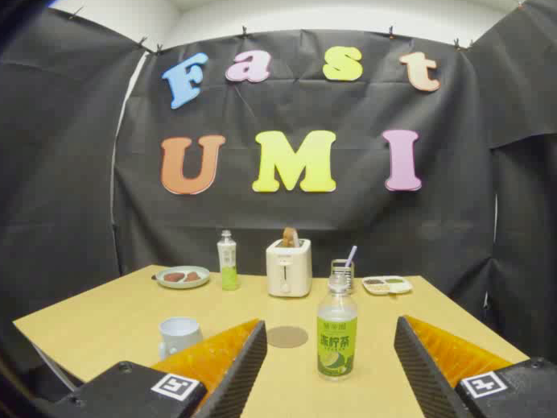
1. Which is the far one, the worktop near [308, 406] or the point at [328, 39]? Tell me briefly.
The point at [328, 39], it's more distant.
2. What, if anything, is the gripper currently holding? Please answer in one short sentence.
The gripper is not holding anything.
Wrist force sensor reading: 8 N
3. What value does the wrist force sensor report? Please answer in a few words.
8 N
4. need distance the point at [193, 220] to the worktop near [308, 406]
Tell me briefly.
Roughly 96 centimetres in a straight line.
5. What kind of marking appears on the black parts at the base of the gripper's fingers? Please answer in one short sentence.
They bear square black-and-white markers.
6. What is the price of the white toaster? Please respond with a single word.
Unknown
